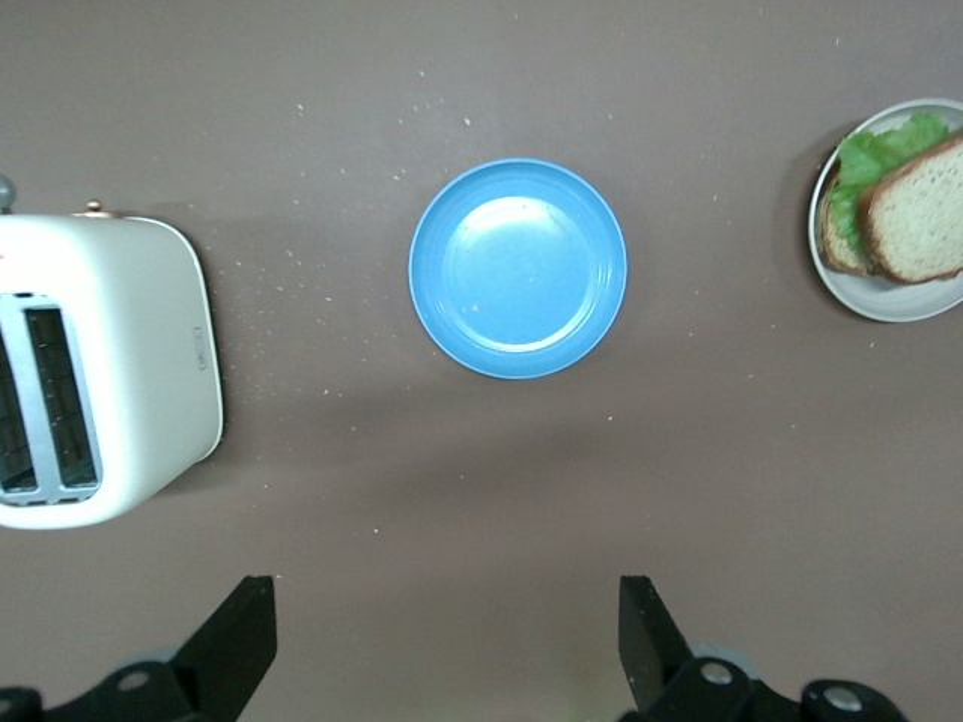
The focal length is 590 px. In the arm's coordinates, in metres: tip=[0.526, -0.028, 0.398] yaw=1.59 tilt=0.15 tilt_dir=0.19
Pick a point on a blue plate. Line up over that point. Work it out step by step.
Blue plate: pixel (516, 266)
Going straight down, the gripper lands at: (464, 335)
Gap right in the picture ≈ 0.050 m
Gap up in the picture ≈ 0.062 m
Picture right, in the arm's axes = (cos(yaw), sin(yaw)) = (cos(1.59), sin(1.59)) = (-0.019, 1.000)
Picture up, in the arm's axes = (-sin(yaw), cos(yaw)) = (-1.000, -0.019)
Move = gap right × picture right + gap up × picture up = 0.050 × (-0.019, 1.000) + 0.062 × (-1.000, -0.019) = (-0.063, 0.049) m
Target = tip + move = (0.526, -0.028) + (-0.063, 0.049) = (0.463, 0.021) m
Distance to move = √((-0.063)² + 0.049²) = 0.080 m
Lined up already (within 0.02 m)? 0.080 ≥ 0.02, so no
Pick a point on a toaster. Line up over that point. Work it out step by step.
Toaster: pixel (112, 406)
Going straight down, the gripper lands at: (464, 335)
Gap right in the picture ≈ -0.243 m
Gap up in the picture ≈ -0.015 m
Picture right, in the arm's axes = (cos(yaw), sin(yaw)) = (cos(1.59), sin(1.59)) = (-0.019, 1.000)
Picture up, in the arm's axes = (-sin(yaw), cos(yaw)) = (-1.000, -0.019)
Move = gap right × picture right + gap up × picture up = -0.243 × (-0.019, 1.000) + (-0.015) × (-1.000, -0.019) = (0.020, -0.243) m
Target = tip + move = (0.526, -0.028) + (0.020, -0.243) = (0.546, -0.271) m
Distance to move = √(0.020² + (-0.243)²) = 0.244 m
Lined up already (within 0.02 m)? 0.244 ≥ 0.02, so no
